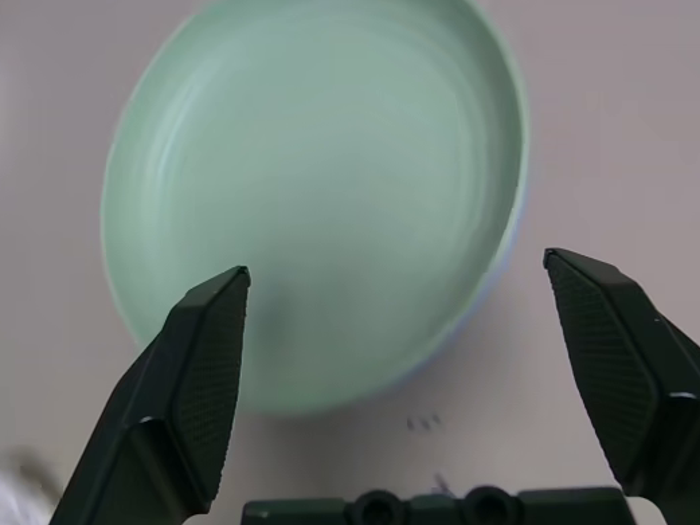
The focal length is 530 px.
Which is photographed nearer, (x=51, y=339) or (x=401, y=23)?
(x=401, y=23)

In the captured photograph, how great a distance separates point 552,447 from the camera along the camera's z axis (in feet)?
0.58

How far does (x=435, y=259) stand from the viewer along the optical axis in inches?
7.61

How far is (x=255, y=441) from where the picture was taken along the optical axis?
0.22 metres

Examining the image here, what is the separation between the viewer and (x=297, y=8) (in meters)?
0.24

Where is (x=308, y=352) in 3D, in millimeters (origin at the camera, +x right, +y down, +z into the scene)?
(-16, 35, 207)

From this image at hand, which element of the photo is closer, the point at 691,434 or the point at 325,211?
the point at 691,434

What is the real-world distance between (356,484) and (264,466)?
4.0 cm

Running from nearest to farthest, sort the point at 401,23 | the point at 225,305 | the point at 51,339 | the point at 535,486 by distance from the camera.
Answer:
the point at 225,305 < the point at 535,486 < the point at 401,23 < the point at 51,339

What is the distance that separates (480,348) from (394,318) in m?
0.03

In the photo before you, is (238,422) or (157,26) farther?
(157,26)

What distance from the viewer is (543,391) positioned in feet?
0.60

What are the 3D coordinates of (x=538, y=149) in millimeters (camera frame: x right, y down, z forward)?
(72, -43, 200)

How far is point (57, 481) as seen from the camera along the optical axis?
0.25 m

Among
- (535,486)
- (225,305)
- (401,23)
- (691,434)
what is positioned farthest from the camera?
(401,23)

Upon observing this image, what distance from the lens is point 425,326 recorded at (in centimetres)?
18.9

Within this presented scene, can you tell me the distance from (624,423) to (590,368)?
0.050 feet

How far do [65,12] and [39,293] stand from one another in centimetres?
17.8

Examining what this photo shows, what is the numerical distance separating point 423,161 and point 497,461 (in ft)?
0.37

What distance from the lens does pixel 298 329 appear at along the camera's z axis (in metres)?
0.21

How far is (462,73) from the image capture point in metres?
0.20

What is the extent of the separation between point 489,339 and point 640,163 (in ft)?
0.27

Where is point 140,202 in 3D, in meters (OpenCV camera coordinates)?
(-0.100, -0.029, 0.253)
